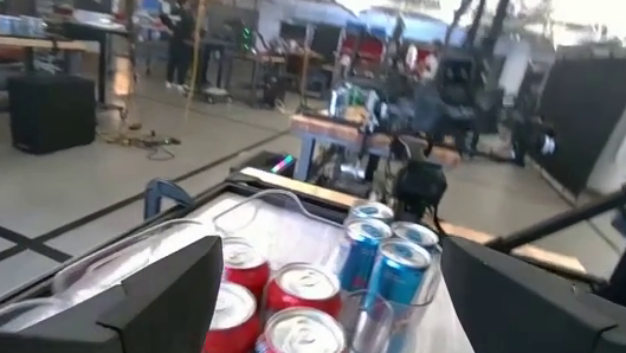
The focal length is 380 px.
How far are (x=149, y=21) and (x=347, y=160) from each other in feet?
12.609

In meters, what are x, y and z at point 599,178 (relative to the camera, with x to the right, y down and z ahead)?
(3.027, 0.021, 4.091)

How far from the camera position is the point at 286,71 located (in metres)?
5.004

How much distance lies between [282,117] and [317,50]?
38.15 inches

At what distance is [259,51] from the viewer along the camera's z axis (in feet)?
16.537

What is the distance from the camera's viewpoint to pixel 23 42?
3096 millimetres

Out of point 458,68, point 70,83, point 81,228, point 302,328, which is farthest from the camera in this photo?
point 70,83

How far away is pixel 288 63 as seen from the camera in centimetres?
497.6

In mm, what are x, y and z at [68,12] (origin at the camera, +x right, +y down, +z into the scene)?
(-2456, -1643, 3795)

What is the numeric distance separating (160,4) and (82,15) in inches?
39.16

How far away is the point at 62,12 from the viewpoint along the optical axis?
3724mm

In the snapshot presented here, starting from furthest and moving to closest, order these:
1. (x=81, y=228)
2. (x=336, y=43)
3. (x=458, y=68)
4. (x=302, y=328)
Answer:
(x=336, y=43), (x=81, y=228), (x=458, y=68), (x=302, y=328)

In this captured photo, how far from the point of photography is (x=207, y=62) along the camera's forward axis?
508.3cm

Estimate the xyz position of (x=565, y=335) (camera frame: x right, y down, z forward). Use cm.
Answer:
(4.2, 2.7, 6.4)

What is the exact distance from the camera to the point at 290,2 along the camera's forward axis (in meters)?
4.792

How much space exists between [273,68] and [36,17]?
257.7 centimetres

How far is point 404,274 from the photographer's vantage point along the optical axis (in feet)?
1.193

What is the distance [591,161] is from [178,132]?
14.403ft

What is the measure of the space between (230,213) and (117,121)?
13.189ft

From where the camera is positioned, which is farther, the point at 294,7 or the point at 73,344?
the point at 294,7

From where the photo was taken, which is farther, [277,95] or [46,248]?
[277,95]

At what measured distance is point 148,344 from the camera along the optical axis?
0.214 feet

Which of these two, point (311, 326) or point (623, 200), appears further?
point (623, 200)
